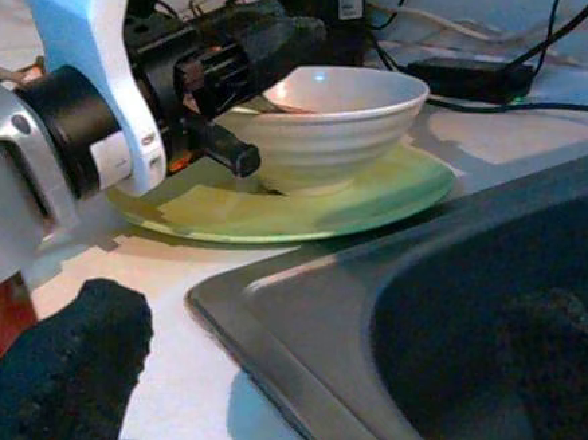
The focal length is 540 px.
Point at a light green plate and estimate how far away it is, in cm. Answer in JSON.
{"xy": [202, 204], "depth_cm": 34.5}
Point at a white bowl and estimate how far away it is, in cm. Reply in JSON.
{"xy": [312, 152], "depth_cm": 30.2}
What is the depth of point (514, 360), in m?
0.095
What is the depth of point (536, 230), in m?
0.349
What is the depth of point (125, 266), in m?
0.294
